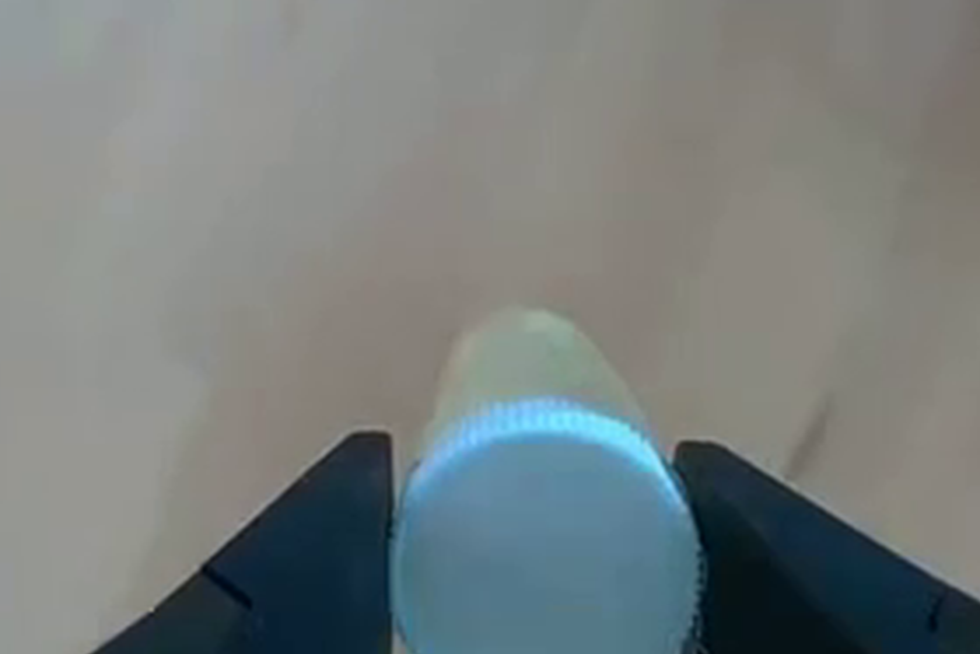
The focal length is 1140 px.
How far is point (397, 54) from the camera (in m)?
0.280
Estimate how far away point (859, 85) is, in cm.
29.4
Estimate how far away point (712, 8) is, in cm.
28.9
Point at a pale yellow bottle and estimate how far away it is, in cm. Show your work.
Pixel: (537, 533)
Edges: (397, 514), (691, 514)
Apparent span = 691 - 397 = 294 px
Physical span ~ 2.4 cm
Distance = focal length * physical span / apparent span = 1140 * 2.4 / 294 = 9.3 cm
